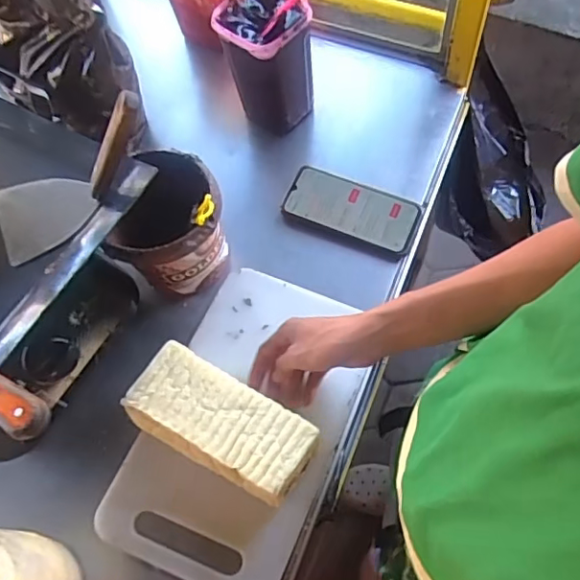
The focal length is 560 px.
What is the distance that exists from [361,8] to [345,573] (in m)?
1.139

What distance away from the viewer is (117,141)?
1.716 feet

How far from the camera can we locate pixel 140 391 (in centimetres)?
55.6

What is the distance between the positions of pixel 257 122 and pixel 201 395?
0.395 meters

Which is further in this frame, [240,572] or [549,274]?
[240,572]

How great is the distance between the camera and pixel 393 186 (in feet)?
2.343

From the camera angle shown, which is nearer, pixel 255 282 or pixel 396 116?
pixel 255 282

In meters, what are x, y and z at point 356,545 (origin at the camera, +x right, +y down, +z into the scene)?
(0.151, 0.579, 1.241)

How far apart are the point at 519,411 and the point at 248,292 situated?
0.416m

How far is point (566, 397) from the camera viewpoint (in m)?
0.247

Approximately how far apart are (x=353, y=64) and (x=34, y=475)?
65.7 cm

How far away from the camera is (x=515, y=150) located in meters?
0.895

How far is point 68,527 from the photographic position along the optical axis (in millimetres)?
591

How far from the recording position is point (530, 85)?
1442 millimetres

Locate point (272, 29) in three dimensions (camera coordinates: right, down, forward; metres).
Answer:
(-0.017, -0.291, 0.631)

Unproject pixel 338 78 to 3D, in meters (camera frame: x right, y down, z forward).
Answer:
(0.072, -0.302, 0.794)

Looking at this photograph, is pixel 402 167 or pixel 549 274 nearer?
pixel 549 274

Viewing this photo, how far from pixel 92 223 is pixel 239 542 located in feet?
1.127

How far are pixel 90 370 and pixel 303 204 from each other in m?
0.310

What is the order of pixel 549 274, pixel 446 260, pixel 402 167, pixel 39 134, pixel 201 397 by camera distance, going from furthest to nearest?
pixel 446 260 → pixel 402 167 → pixel 39 134 → pixel 201 397 → pixel 549 274

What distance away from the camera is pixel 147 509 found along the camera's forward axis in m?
0.580

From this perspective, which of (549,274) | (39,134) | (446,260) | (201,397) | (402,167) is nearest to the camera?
(549,274)

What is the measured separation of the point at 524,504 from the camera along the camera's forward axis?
0.275 m
